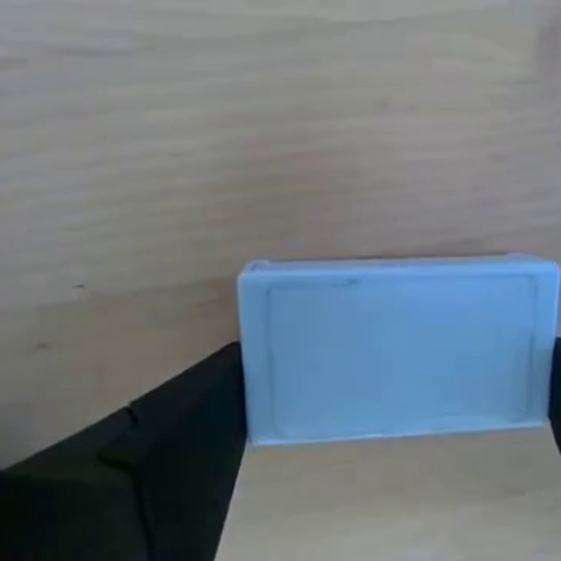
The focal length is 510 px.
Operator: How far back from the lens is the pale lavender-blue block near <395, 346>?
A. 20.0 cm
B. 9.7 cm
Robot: B
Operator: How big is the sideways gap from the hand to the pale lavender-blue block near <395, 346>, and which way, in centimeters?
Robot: 0.3 cm to the left.
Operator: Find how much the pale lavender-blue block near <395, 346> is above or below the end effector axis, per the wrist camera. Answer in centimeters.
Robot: 0.9 cm up.
